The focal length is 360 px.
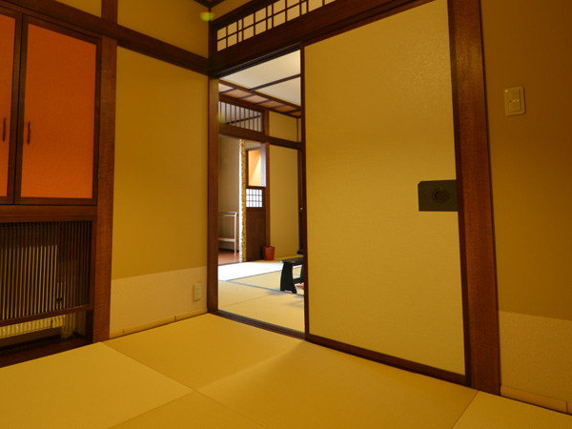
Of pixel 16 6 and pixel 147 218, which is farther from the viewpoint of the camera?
pixel 147 218

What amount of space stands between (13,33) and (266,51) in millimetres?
1621

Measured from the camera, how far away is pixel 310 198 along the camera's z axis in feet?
8.11

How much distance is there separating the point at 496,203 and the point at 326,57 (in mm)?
1318

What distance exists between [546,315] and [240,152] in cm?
552

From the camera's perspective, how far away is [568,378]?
1.75 m

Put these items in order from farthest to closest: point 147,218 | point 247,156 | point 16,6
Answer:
1. point 247,156
2. point 147,218
3. point 16,6

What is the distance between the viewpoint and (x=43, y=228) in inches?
78.8

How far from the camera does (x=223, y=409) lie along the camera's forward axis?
1531 millimetres

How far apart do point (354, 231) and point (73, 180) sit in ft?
5.79

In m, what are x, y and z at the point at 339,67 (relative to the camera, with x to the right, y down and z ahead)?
(0.30, -0.93, 2.35)

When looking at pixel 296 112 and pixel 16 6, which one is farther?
pixel 296 112

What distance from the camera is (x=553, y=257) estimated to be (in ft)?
5.85

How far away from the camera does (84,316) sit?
225 cm

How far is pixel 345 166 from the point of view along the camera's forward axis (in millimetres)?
2311

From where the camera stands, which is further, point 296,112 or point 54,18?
point 296,112

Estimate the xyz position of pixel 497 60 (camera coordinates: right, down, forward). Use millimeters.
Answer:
(971, -734, 1904)

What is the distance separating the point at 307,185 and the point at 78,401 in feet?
5.84

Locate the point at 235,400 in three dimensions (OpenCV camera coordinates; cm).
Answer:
(-25, 84, 162)

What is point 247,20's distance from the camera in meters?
2.87

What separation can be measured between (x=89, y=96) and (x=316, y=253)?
1.80 m

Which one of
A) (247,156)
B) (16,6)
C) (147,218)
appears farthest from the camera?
(247,156)

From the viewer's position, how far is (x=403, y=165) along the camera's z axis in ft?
6.93
